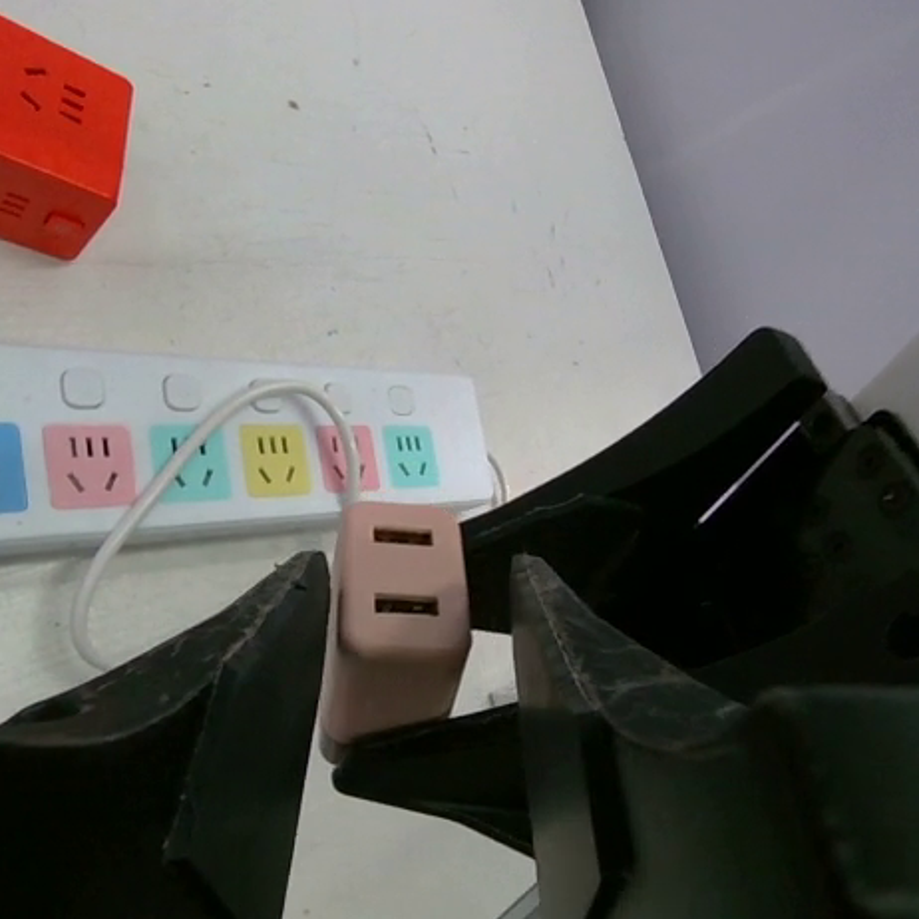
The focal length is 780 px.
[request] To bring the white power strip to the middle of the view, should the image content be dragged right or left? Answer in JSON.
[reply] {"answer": "right"}
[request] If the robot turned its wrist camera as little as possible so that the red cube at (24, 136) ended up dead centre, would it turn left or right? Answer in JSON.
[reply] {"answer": "left"}
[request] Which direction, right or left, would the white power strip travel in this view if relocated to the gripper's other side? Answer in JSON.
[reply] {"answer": "right"}
